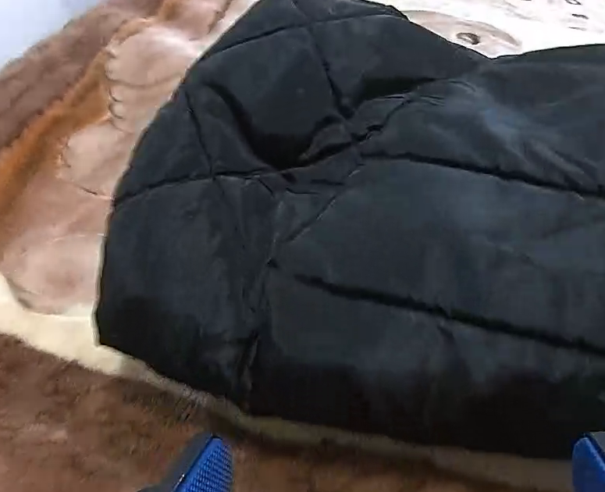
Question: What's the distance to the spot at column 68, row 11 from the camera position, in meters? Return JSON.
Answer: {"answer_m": 1.243}

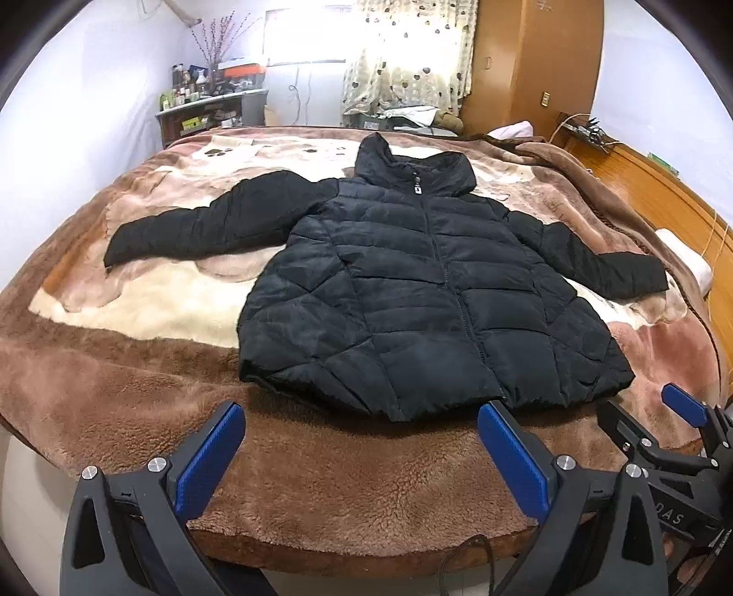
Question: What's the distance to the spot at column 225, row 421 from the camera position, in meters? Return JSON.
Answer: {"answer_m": 0.091}

